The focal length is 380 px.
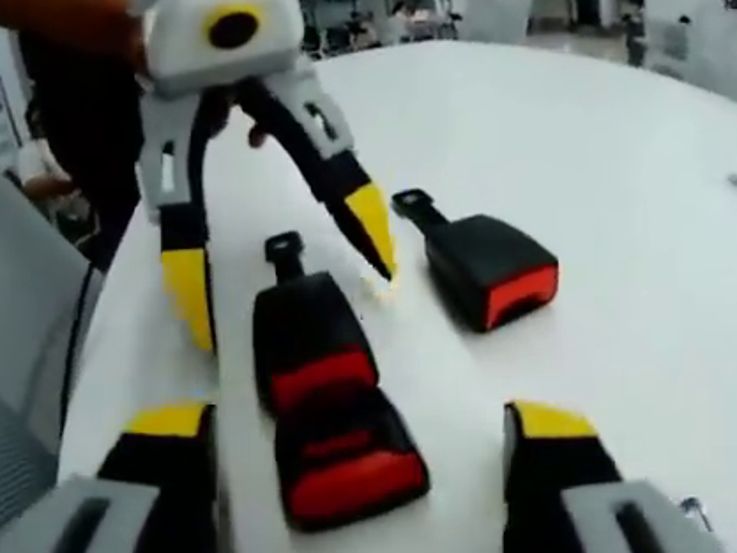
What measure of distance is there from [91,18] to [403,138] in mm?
354

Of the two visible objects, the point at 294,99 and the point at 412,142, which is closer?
the point at 294,99

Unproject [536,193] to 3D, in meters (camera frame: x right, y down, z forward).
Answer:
(0.139, -0.065, 0.279)

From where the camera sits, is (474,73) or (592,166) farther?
(474,73)

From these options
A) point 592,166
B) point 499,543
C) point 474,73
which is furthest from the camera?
point 474,73

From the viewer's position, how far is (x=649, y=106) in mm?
442

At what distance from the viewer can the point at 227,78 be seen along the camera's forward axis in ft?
0.52

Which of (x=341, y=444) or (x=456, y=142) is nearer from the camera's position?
(x=341, y=444)

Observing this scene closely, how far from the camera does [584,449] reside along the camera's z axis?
7.2 centimetres

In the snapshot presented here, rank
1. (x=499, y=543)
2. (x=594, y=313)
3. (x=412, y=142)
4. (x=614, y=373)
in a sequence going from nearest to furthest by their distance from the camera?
(x=499, y=543) < (x=614, y=373) < (x=594, y=313) < (x=412, y=142)

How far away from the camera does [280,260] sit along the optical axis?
0.823 feet

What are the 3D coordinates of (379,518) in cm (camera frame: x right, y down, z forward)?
(0.5, 9.2, 12.0)

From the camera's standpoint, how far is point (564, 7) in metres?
4.16

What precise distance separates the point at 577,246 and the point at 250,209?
0.28 metres

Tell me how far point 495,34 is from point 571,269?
1.44m

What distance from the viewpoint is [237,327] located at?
0.21m

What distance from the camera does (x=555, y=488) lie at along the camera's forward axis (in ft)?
0.21

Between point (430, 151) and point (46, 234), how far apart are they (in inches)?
15.55

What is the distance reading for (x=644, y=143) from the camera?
1.086ft

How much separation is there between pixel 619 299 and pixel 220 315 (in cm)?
24.2

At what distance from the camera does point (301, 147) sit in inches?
7.28

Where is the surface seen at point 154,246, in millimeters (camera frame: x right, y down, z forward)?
(-202, -25, 312)

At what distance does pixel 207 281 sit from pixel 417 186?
21.1 centimetres
